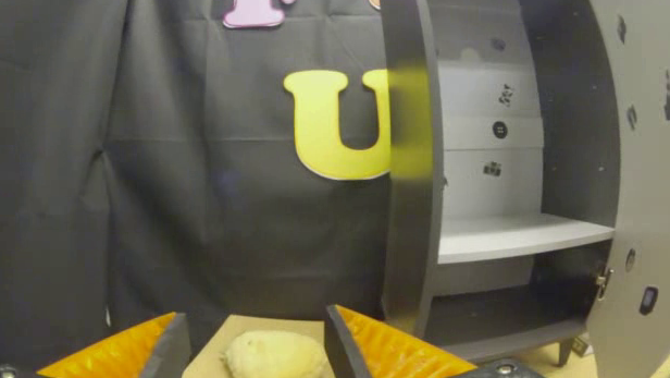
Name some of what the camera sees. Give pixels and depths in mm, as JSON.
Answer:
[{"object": "grey cabinet", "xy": [411, 181], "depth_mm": 574}]

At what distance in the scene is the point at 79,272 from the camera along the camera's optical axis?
0.725 metres

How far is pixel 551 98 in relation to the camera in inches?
26.81

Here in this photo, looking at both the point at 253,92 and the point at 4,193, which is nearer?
the point at 4,193

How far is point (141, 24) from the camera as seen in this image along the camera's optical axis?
33.05 inches

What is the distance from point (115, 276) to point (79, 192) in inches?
13.16

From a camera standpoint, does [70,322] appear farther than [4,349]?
Yes

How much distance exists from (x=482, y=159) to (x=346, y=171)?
1.140ft

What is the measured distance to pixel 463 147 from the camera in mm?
758

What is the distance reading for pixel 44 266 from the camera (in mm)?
593

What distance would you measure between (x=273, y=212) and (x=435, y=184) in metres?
0.555

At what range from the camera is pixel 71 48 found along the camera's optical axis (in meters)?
0.650

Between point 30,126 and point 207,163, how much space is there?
0.485 m

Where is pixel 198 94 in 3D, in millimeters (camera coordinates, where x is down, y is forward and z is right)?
(-300, 888, -380)

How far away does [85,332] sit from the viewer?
710 mm

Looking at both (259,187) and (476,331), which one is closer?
(476,331)

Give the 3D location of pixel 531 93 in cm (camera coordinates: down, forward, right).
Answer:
(-24.0, 74.6, 50.7)

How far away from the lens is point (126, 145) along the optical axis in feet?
2.795
